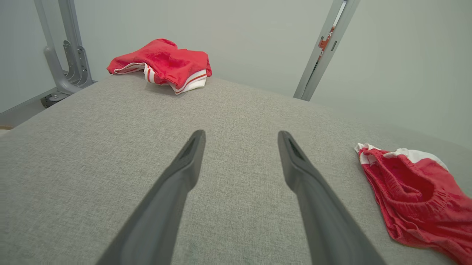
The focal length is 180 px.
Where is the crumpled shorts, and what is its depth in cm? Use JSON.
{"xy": [162, 64], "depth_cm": 39.3}
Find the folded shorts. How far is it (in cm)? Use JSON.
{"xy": [412, 184], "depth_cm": 21.1}
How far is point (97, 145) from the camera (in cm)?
21.9
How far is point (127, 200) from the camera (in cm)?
17.7
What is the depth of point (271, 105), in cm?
39.1
